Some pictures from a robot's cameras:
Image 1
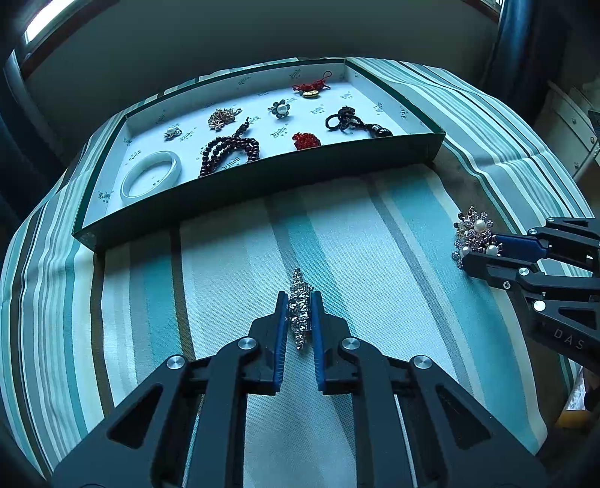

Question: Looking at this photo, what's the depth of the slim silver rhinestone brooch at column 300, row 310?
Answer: The slim silver rhinestone brooch at column 300, row 310 sits about 12.0 centimetres away.

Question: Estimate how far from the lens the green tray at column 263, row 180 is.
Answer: Roughly 15.2 centimetres.

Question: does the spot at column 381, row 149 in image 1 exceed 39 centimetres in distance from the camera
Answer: no

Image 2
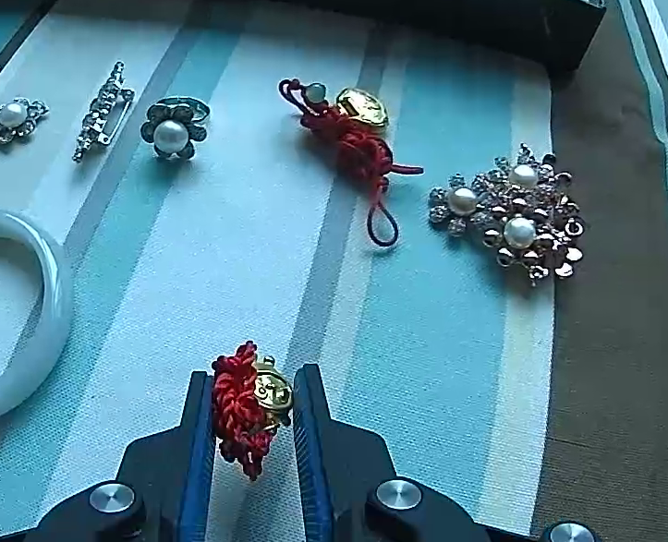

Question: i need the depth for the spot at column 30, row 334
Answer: That's 14.4 centimetres.

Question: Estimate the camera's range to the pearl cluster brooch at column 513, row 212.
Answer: Roughly 16.7 centimetres.

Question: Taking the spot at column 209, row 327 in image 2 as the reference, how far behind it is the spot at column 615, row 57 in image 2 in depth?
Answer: Close to 7.3 centimetres.

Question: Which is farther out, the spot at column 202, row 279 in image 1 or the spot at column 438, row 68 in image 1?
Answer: The spot at column 438, row 68 in image 1, it's more distant.

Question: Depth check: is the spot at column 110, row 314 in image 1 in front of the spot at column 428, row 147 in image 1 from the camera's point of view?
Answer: yes

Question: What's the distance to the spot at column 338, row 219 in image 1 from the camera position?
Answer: About 15.7 centimetres.

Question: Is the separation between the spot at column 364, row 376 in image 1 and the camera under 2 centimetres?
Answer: no

